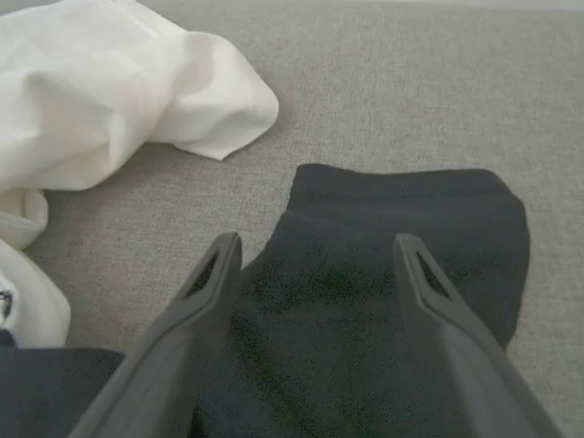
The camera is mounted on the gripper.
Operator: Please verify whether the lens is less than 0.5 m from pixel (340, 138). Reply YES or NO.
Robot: YES
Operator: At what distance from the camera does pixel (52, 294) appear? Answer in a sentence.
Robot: The distance from the camera to pixel (52, 294) is 0.148 m.
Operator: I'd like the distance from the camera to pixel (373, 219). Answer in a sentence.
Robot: Pixel (373, 219) has a depth from the camera of 0.165 m.
